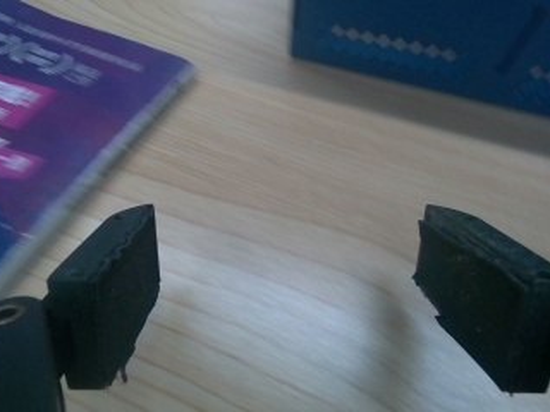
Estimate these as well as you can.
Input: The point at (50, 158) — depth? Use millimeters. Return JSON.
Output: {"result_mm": 129}
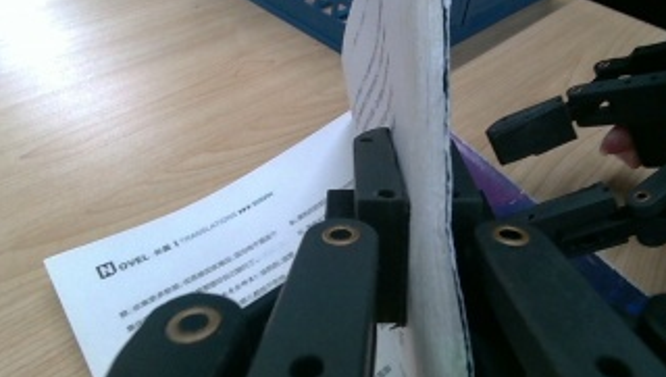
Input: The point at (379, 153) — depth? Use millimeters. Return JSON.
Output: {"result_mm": 100}
